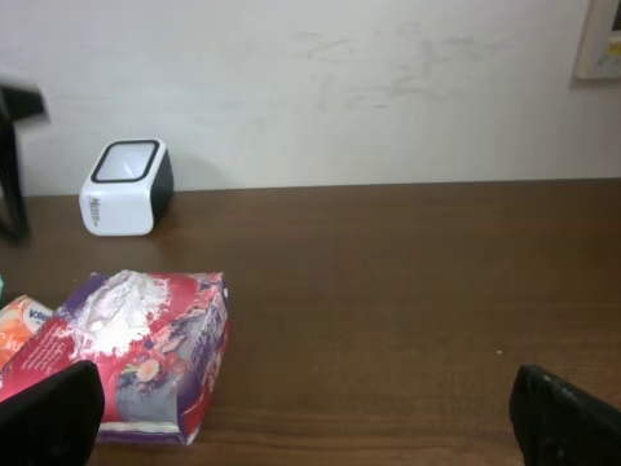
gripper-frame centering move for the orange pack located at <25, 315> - Left by 21.2 cm, down by 11.7 cm.
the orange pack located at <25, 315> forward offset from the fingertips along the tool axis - 18.6 cm.
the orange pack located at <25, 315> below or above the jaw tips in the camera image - Above.
